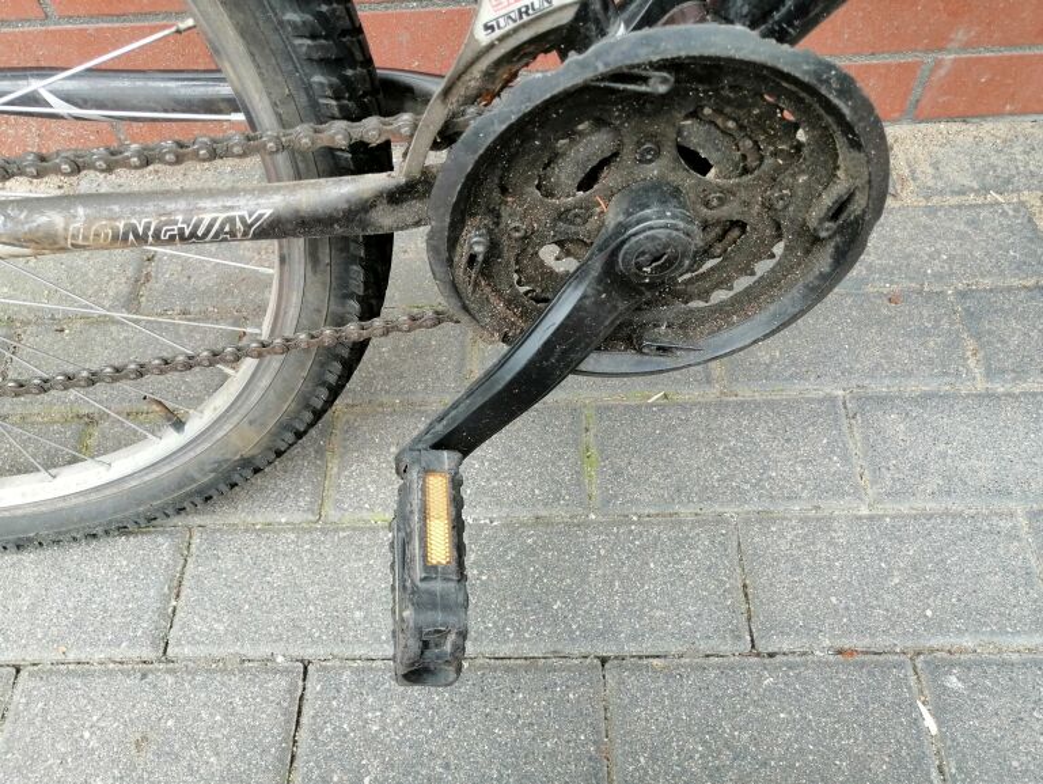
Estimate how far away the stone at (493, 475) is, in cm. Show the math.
Endpoints: (335, 464), (580, 462)
Real size ≈ 19.7 cm
Size in pixels = √((580 − 335)² + (464 − 462)²) = 245 px
Focal length ≈ 780 px
Depth = focal length × real size ÷ size in pixels = 780 × 19.7 ÷ 245 = 62.7 cm
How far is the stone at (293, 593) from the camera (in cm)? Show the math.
Endpoints: (180, 594), (389, 594)
Real size ≈ 15.6 cm
Size in pixels = 389 − 180 = 209 px
Depth = focal length × real size ÷ size in pixels = 780 × 15.6 ÷ 209 = 58.2 cm
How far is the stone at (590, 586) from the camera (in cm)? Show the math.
Endpoints: (470, 592), (740, 583)
Real size ≈ 19.8 cm
Size in pixels = √((740 − 470)² + (592 − 583)²) = 270 px
Depth = focal length × real size ÷ size in pixels = 780 × 19.8 ÷ 270 = 57.2 cm
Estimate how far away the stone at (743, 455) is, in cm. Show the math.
Endpoints: (598, 459), (850, 450)
Real size ≈ 20.0 cm
Size in pixels = √((850 − 598)² + (459 − 450)²) = 252 px
Depth = focal length × real size ÷ size in pixels = 780 × 20.0 ÷ 252 = 61.9 cm
